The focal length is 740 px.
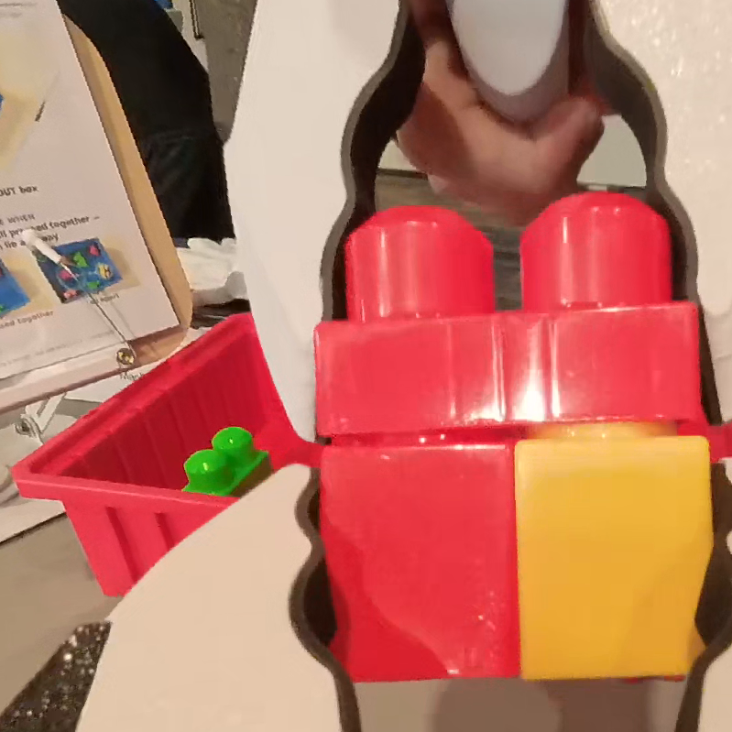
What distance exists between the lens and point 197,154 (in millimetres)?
1458

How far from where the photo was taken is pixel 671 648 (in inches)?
4.11

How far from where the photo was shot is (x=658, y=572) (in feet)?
0.34

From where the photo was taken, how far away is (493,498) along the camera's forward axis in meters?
0.11

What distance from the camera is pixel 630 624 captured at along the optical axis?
0.11m
